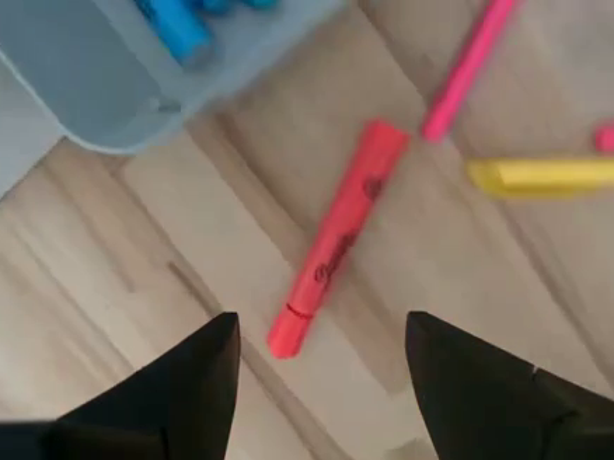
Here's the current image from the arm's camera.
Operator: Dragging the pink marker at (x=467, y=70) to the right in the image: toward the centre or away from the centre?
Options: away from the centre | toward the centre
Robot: away from the centre
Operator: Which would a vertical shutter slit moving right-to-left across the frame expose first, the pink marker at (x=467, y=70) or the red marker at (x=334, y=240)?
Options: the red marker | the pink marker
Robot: the pink marker
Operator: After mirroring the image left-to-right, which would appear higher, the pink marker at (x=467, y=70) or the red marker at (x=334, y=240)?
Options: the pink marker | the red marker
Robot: the pink marker
